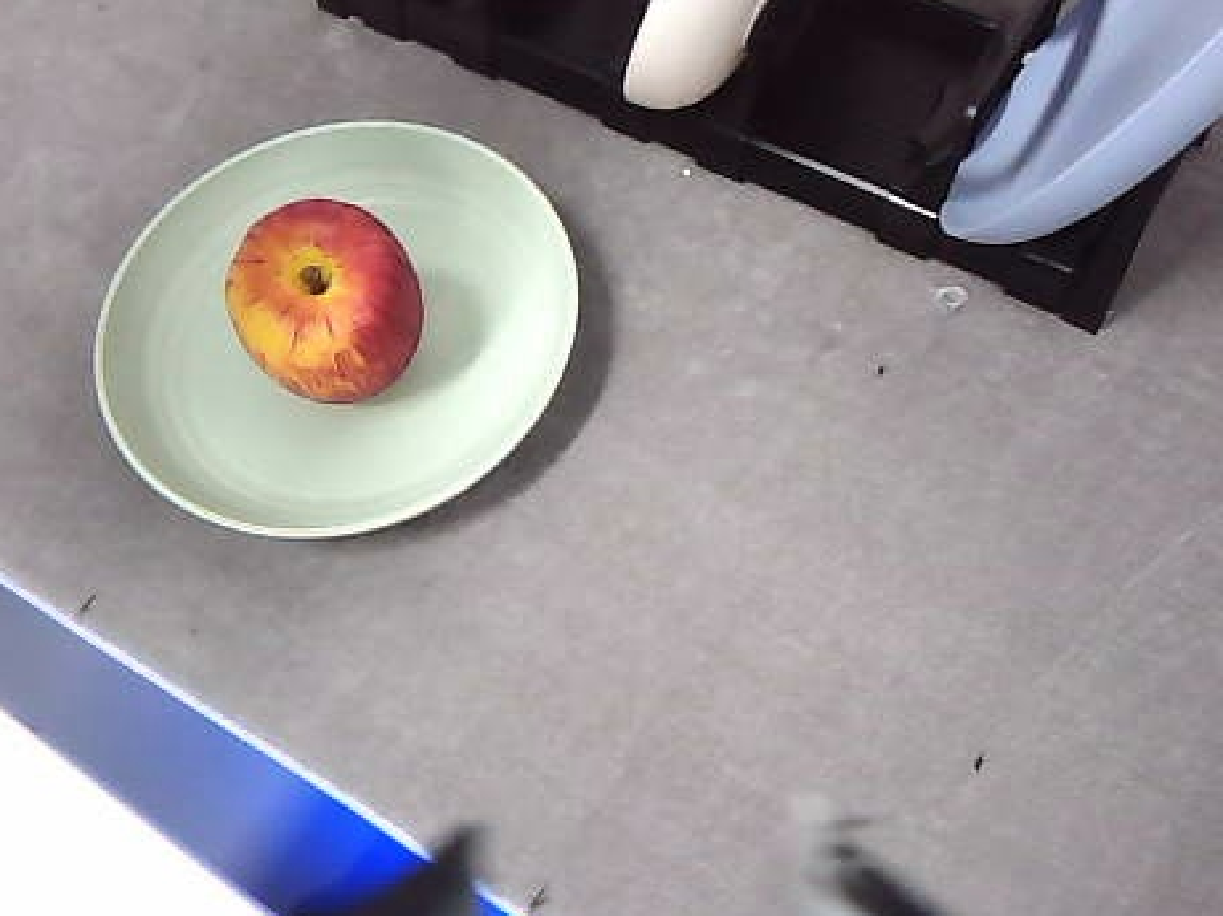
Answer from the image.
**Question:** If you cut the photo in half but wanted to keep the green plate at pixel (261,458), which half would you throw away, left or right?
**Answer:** right

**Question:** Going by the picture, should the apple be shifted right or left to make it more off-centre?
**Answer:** left

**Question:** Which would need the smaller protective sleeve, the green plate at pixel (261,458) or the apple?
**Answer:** the apple

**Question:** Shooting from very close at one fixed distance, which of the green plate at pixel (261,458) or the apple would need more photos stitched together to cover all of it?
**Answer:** the green plate

